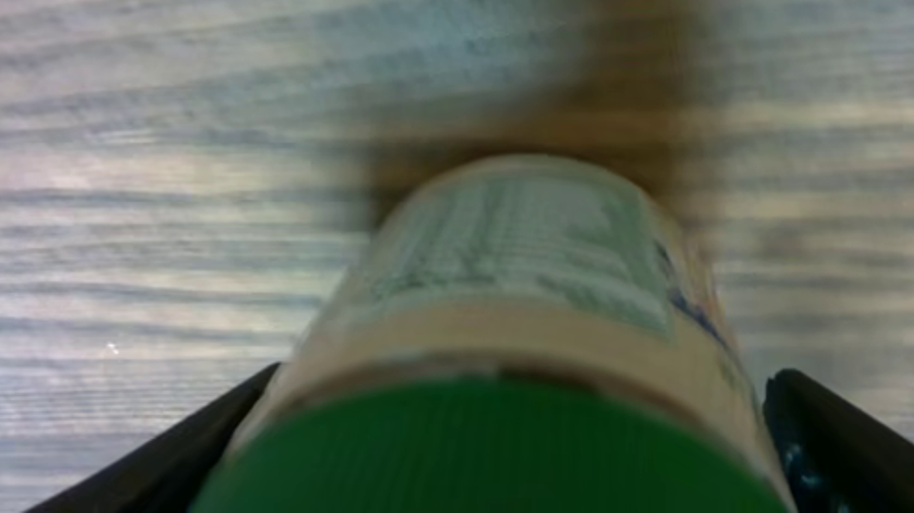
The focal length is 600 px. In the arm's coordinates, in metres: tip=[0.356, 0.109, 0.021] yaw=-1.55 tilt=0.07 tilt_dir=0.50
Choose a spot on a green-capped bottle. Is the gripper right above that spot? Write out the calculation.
Green-capped bottle: pixel (513, 312)
Going straight down, the gripper lands at: (546, 302)
Error right in the image ≈ -0.002 m
Error up in the image ≈ 0.028 m
Image right, in the arm's axes = (cos(yaw), sin(yaw)) = (cos(-1.55), sin(-1.55)) = (0.021, -1.000)
Image up, in the arm's axes = (-sin(yaw), cos(yaw)) = (1.000, 0.021)
Move = error right × image right + error up × image up = -0.002 × (0.021, -1.000) + 0.028 × (1.000, 0.021) = (0.028, 0.003) m
New position = tip + move = (0.356, 0.109) + (0.028, 0.003) = (0.384, 0.112) m
Distance to move = √(0.028² + 0.003²) = 0.028 m
Lined up (within 0.02 m)? 0.028 ≥ 0.02, so no
